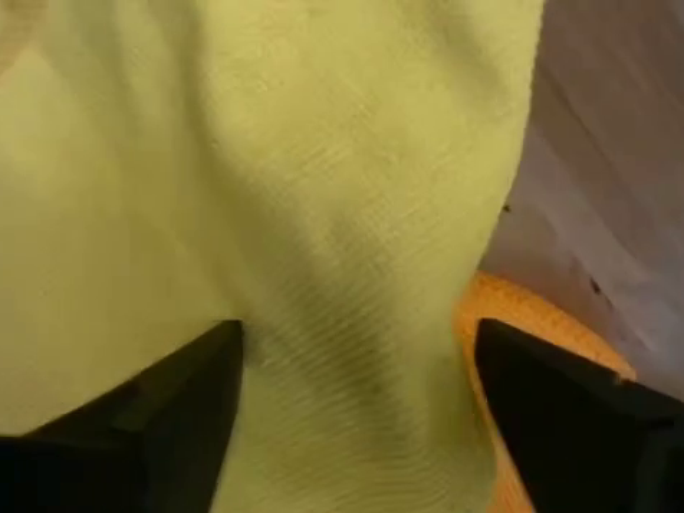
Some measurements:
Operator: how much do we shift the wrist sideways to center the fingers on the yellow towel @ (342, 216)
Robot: 0.2 inches left
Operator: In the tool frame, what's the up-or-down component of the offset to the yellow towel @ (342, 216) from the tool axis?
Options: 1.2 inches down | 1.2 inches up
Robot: 1.2 inches up
